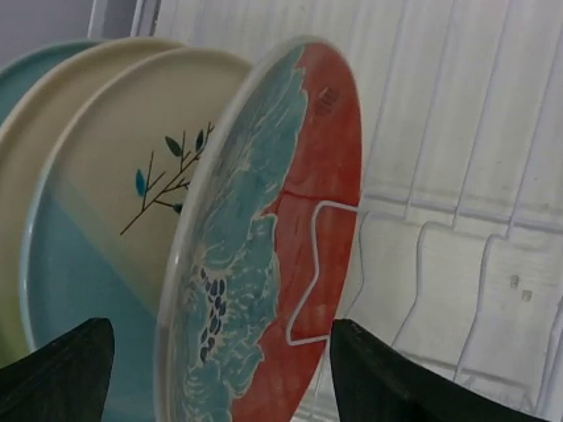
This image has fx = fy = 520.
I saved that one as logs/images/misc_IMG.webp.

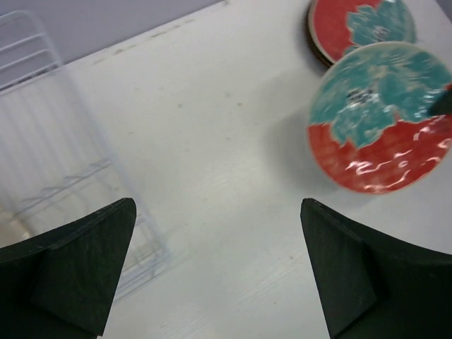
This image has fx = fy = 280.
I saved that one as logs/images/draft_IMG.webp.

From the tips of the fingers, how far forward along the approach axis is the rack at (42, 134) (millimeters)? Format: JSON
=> {"estimate_mm": 252}
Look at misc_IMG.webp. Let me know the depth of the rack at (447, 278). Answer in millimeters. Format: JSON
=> {"estimate_mm": 334}
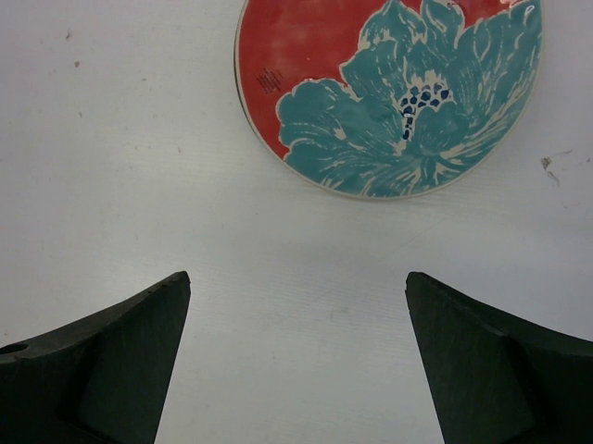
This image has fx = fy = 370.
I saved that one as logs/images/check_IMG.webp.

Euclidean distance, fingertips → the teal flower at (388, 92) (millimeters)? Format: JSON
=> {"estimate_mm": 186}
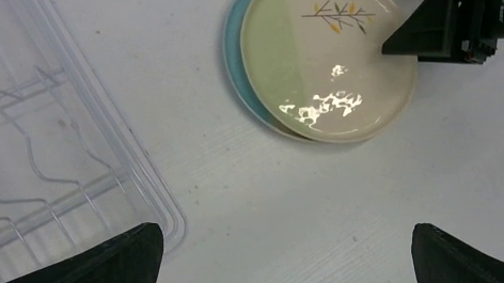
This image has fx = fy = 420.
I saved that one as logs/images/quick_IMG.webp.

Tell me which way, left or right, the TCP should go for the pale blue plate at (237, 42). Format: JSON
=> {"estimate": "left"}
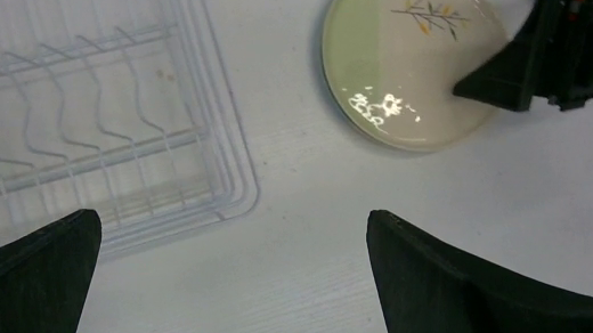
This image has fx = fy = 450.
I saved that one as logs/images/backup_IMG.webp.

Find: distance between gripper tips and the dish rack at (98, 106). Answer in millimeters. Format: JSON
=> {"estimate_mm": 325}
